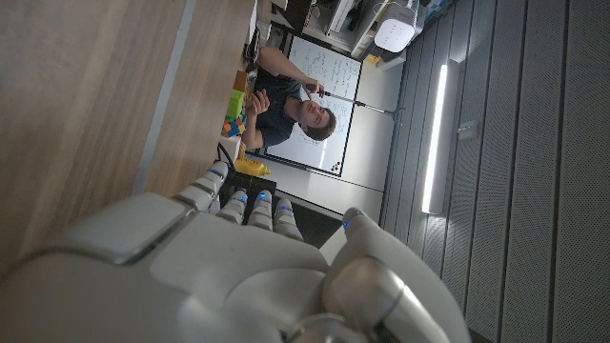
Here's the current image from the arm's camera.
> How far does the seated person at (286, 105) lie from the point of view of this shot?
Around 1.375 m.
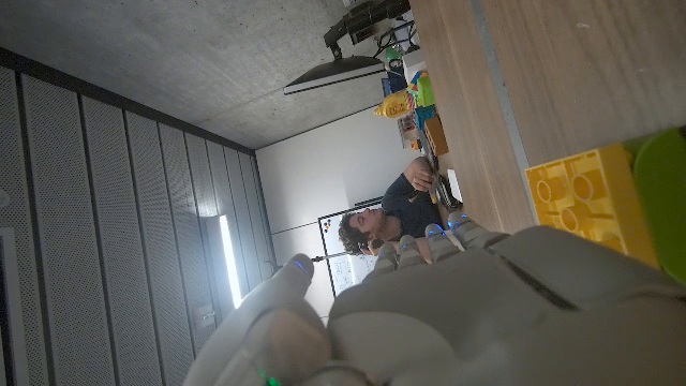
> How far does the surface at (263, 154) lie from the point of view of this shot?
Around 2.677 m.
